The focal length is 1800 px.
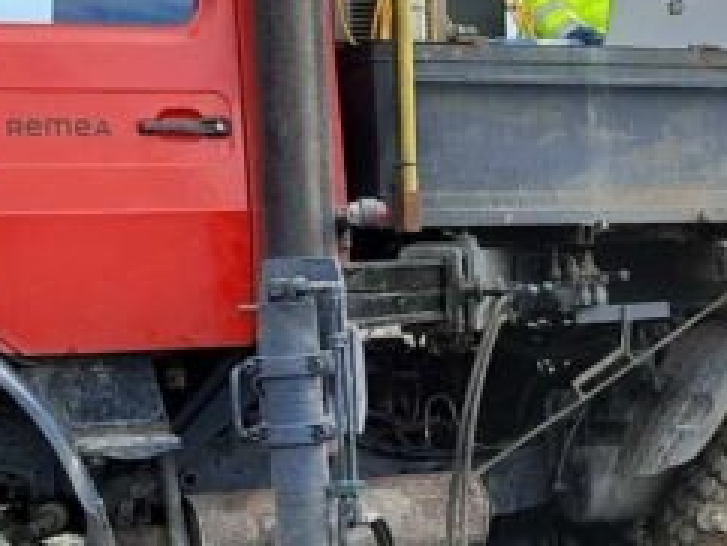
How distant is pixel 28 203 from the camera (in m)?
4.47

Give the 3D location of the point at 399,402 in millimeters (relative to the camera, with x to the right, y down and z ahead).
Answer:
(111, 397, 5523)

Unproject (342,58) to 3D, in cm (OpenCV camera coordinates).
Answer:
(-6, -60, 501)

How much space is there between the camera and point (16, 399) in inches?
172

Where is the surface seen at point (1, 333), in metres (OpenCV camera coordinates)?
(-0.90, 0.15, 4.49)

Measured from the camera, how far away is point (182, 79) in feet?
15.1

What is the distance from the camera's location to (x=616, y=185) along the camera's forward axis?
5.09 metres

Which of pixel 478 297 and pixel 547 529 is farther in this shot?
pixel 547 529

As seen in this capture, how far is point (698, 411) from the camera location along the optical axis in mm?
5122

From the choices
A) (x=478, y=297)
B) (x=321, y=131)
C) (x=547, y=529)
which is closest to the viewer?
(x=321, y=131)

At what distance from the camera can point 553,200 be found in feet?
16.4

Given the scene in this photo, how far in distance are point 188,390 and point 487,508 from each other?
3.00 ft

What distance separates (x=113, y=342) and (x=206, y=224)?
382 mm

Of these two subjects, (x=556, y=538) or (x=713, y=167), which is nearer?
(x=713, y=167)

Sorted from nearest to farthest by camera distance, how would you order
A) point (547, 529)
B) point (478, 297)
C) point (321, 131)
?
point (321, 131) → point (478, 297) → point (547, 529)

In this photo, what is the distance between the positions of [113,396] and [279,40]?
3.66 feet

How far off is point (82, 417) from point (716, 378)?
179 cm

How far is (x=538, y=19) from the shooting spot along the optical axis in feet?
17.8

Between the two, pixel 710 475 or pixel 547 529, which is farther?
pixel 547 529

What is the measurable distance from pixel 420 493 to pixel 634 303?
0.90m

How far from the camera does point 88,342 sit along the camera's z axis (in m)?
4.58

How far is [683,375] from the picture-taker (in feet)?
17.2

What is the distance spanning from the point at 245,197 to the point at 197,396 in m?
0.66
